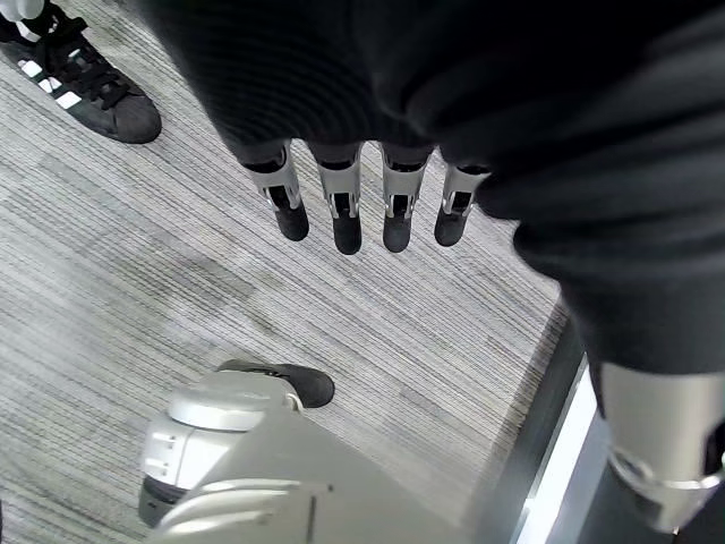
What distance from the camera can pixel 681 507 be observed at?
0.235ft

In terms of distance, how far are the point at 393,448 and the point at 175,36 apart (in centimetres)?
58.6

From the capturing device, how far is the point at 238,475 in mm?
187

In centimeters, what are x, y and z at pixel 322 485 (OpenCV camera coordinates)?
(-2.4, 9.6, 17.6)

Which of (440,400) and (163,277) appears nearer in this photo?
(163,277)

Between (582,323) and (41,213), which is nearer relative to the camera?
(582,323)

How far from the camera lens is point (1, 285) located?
17.48 inches

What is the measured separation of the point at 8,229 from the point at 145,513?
0.41 m

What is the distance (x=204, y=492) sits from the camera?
0.556ft

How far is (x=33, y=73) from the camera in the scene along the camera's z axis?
442 millimetres

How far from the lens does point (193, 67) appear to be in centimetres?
7.1

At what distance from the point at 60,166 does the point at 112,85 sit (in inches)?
4.99

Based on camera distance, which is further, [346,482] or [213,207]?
[213,207]

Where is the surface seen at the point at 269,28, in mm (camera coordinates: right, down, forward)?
(-17, -45, 61)

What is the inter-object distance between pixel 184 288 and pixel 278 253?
0.455ft

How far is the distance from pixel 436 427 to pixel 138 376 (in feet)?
1.48

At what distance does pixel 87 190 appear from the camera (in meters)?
0.48

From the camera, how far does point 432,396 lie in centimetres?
59.1

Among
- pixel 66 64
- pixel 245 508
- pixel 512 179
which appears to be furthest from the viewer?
pixel 66 64

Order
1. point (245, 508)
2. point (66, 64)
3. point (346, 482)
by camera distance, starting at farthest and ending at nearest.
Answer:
point (66, 64), point (346, 482), point (245, 508)

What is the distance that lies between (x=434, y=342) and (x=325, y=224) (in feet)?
0.88

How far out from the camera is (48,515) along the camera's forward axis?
44.2 cm

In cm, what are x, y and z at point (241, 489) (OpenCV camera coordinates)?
(-6.1, 9.4, 17.0)
